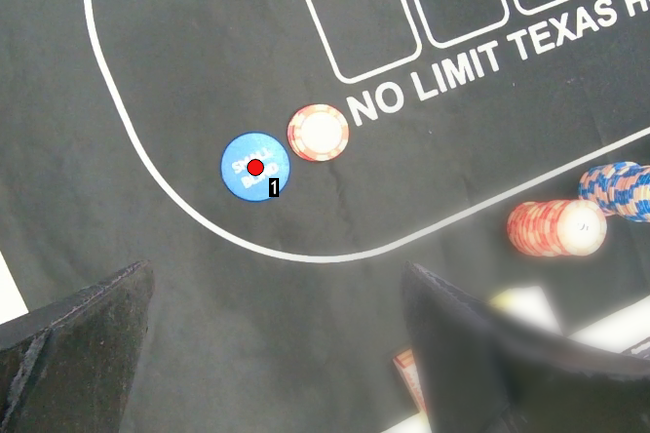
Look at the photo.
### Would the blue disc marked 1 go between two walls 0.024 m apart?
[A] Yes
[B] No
B

